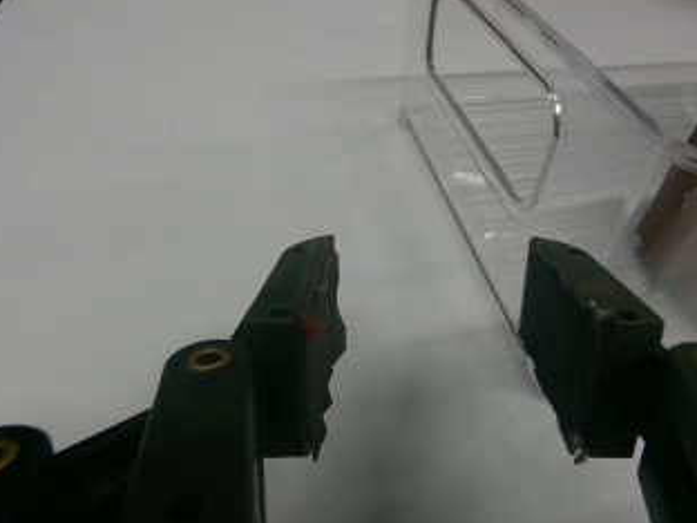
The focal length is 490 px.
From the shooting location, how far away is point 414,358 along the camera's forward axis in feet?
0.46

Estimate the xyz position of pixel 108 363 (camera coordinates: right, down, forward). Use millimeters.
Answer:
(-66, 28, 139)

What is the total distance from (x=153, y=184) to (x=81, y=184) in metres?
0.03

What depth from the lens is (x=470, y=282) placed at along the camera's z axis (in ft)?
0.52

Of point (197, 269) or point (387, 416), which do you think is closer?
point (387, 416)

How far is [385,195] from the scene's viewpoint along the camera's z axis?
0.19 m

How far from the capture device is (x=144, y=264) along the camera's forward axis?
0.16m

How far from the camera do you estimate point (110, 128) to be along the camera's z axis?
8.56 inches

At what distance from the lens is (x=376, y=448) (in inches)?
4.78

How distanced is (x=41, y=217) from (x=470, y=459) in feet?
0.54

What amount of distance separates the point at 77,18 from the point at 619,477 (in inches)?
13.70

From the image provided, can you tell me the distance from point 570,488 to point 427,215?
10.2 centimetres

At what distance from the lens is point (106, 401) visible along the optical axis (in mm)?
131

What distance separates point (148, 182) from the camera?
0.632ft

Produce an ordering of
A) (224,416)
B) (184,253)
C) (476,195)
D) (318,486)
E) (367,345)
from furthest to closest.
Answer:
(476,195) > (184,253) > (367,345) > (318,486) > (224,416)

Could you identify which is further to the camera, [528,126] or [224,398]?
[528,126]

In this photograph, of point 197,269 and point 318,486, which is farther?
point 197,269

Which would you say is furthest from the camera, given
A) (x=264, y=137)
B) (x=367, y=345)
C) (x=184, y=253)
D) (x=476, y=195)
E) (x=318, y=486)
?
(x=264, y=137)

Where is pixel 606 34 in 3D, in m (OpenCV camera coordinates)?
(0.168, -0.147, 0.301)

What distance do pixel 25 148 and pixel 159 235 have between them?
0.08 metres

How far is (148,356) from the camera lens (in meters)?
0.14

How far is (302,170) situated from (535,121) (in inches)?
4.54

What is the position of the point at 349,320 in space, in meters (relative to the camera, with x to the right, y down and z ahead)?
(0.001, 0.018, 0.148)
